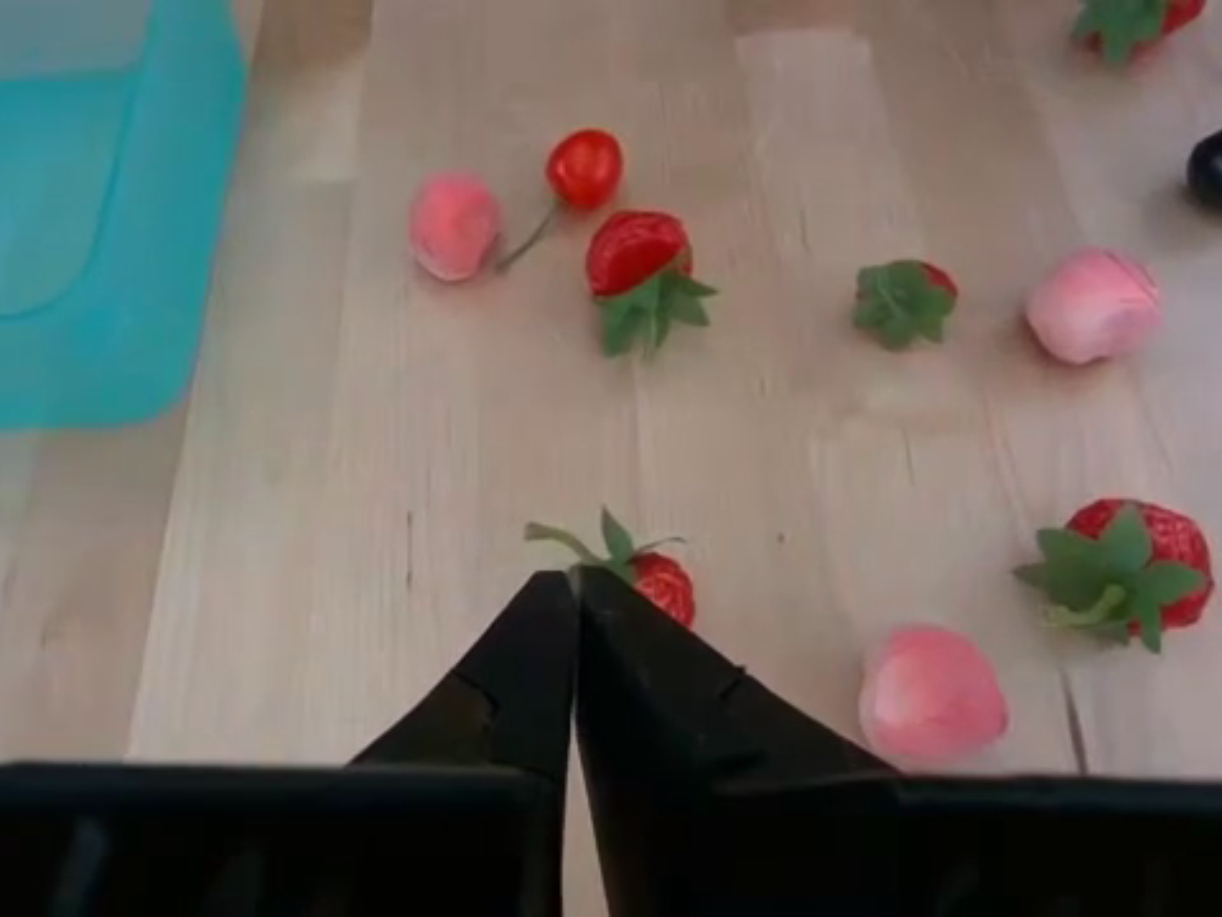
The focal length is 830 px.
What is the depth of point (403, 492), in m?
0.237
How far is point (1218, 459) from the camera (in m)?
0.216
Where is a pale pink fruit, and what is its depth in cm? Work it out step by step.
Pixel: (1095, 301)
Endpoints: (1064, 266), (1125, 351)
Span in the image = sqrt((1125 - 1064)^2 + (351 - 266)^2) = 105 px
Physical span: about 2.8 cm
Distance = focal length * physical span / span in the image = 830 * 2.8 / 105 = 22.1 cm
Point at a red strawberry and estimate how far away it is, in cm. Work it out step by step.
Pixel: (1126, 571)
Endpoints: (1100, 633), (1136, 503)
Span in the image = sqrt((1136 - 1100)^2 + (633 - 503)^2) = 135 px
Physical span: about 3.1 cm
Distance = focal length * physical span / span in the image = 830 * 3.1 / 135 = 19.1 cm
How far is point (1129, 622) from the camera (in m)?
0.184
